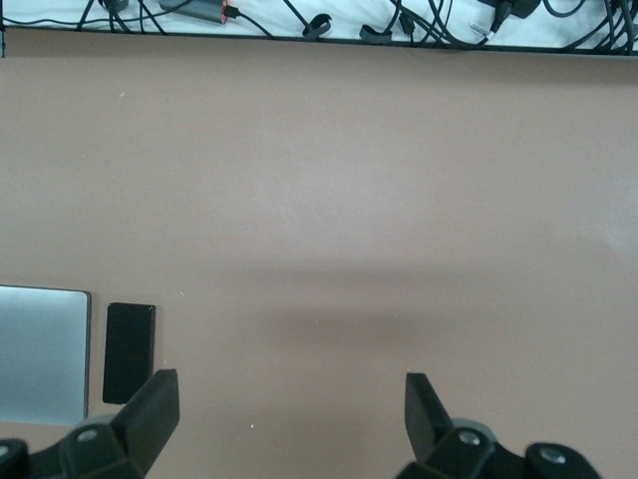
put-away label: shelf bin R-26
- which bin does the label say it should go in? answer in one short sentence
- it should go in bin R-26.
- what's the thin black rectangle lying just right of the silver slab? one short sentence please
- it looks like a phone.
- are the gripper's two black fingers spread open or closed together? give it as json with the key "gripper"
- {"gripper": "open"}
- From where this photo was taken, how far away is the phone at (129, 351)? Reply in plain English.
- Depth: 599 mm.
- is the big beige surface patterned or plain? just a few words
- plain, no printed pattern
